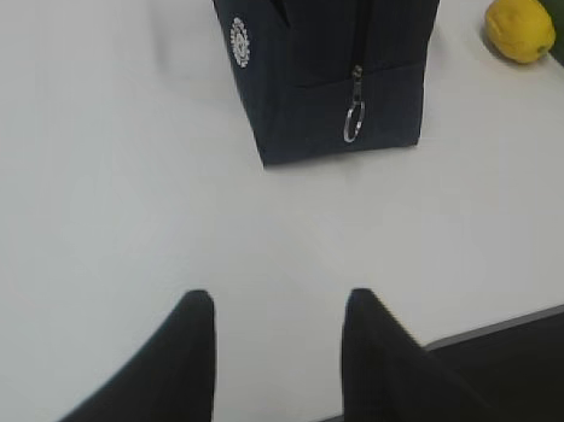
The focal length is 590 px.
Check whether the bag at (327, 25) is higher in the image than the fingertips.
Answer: Yes
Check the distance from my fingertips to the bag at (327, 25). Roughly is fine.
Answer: 24 cm
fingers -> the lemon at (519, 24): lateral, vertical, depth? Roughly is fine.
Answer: Right 19 cm, up 2 cm, forward 39 cm
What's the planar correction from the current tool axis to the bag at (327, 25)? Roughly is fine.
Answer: Right 3 cm, up 4 cm
